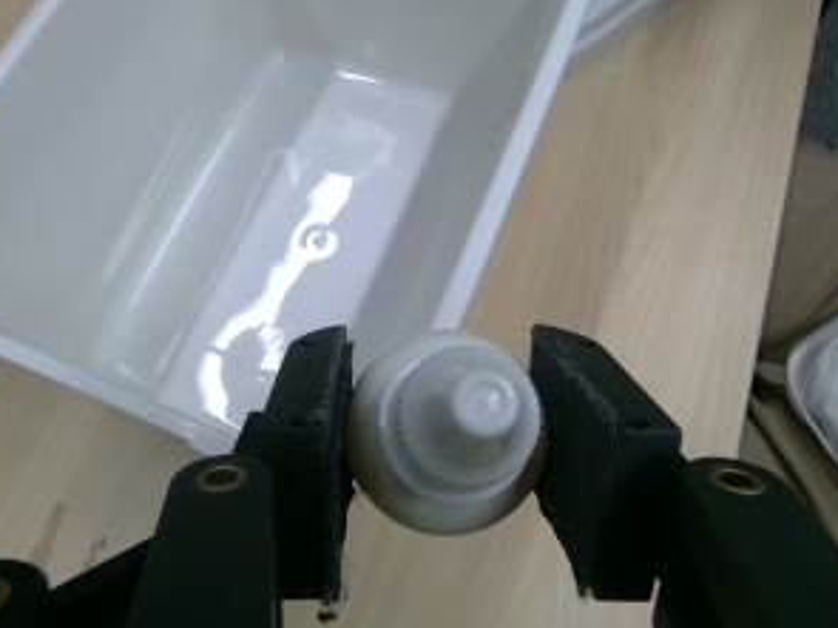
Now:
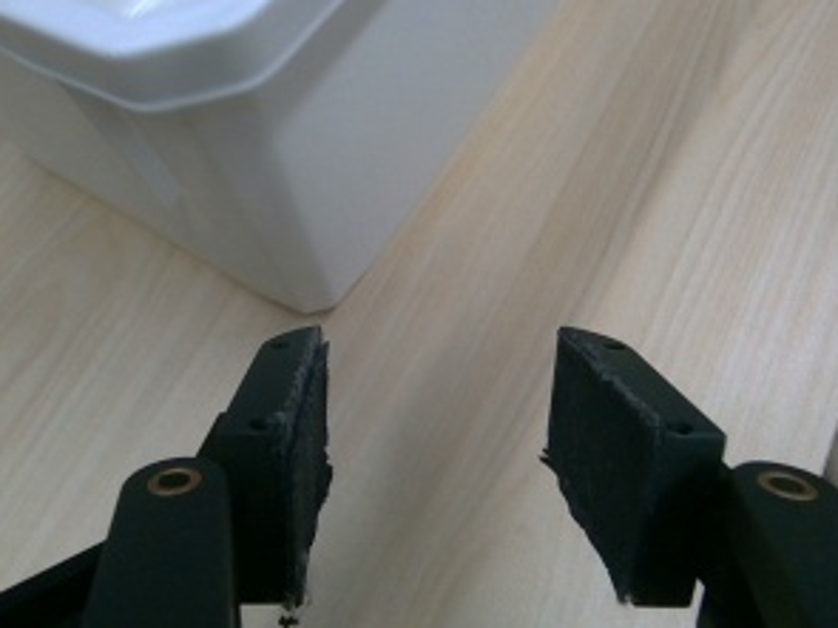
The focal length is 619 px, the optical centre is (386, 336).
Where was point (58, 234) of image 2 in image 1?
[140, 451]
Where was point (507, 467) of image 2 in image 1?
[507, 589]
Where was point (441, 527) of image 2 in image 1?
out of view
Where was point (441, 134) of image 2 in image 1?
hidden
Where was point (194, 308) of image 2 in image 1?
hidden
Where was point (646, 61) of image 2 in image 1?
[562, 256]
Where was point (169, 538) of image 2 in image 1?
on the gripper
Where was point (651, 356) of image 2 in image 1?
hidden
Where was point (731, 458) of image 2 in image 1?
hidden
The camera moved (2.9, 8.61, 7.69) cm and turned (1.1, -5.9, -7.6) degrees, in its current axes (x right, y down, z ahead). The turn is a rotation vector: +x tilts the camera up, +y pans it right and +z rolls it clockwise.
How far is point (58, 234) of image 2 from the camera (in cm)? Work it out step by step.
Same point in image 1: (140, 451)
Lens distortion: small
Without the rotation = (140, 451) rotated by (-1.1, 5.9, 7.6) degrees = (197, 431)
Parallax in y = 431 - 234 = 197 px
Pixels from centre = 431 - 336 = 95 px
Depth = (focal length · move down - pixels from centre · move ahead) / parallax = (619 · 8.61 - 95 · 7.69) / 197 = (5329.59 - 730.55) / 197 = 4599.04 / 197 = 23.3 cm
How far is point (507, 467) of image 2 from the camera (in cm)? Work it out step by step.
Same point in image 1: (507, 589)
Lens distortion: small
Without the rotation = (507, 589) rotated by (-1.1, 5.9, 7.6) degrees = (539, 628)
Parallax in y = 628 - 467 = 161 px
Pixels from centre = 628 - 336 = 292 px
Depth = (focal length · move down - pixels from centre · move ahead) / parallax = (619 · 8.61 - 292 · 7.69) / 161 = (5329.59 - 2245.48) / 161 = 3084.11 / 161 = 19.2 cm
